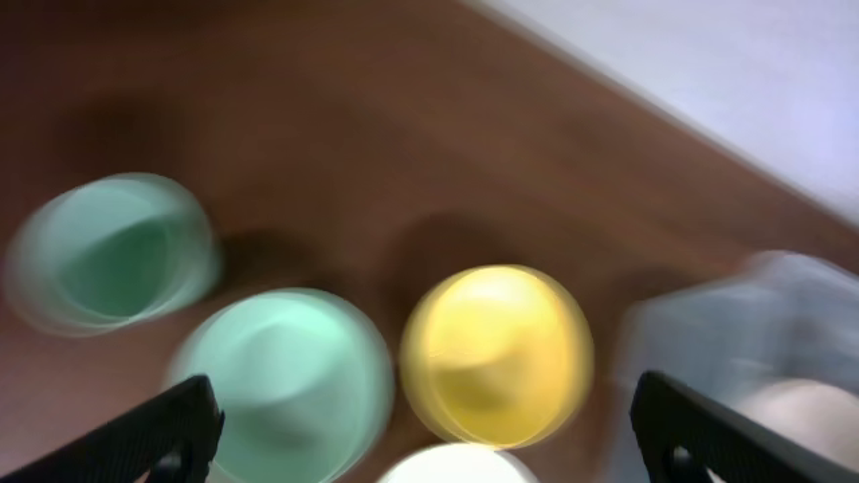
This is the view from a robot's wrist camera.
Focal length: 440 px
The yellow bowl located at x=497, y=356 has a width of 160 mm.
